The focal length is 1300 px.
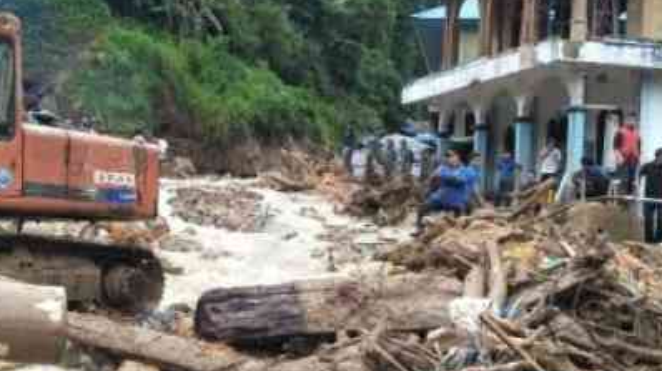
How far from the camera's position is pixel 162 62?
3283 centimetres

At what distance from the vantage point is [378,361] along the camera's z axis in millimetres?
10140

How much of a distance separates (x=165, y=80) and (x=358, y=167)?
17.4 feet

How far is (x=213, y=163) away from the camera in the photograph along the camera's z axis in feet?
110

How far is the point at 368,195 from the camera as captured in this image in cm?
2440

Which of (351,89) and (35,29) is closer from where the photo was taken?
(35,29)

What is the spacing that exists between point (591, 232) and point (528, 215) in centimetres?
183

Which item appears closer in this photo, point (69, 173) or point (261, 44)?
point (69, 173)

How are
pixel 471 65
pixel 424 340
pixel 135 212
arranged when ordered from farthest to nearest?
pixel 471 65, pixel 135 212, pixel 424 340

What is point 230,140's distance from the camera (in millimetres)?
33815

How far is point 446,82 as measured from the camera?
3167 centimetres

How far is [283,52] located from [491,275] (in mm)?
28138

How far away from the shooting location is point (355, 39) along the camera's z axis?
45.1 m

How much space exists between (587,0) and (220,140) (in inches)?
414

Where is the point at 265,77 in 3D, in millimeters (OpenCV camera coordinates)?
(-1859, -3054, 36932)

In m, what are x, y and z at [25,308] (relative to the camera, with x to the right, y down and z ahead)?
(-1.95, 0.78, 8.28)

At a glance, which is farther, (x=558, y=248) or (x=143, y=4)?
(x=143, y=4)

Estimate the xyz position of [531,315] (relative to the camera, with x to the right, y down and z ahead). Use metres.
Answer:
(1.78, 1.15, 11.53)

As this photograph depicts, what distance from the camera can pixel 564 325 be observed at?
37.4ft

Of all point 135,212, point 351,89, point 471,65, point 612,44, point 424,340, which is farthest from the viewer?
point 351,89

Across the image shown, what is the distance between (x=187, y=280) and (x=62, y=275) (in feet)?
12.8

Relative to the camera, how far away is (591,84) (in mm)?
26915

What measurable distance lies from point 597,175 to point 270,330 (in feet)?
36.6
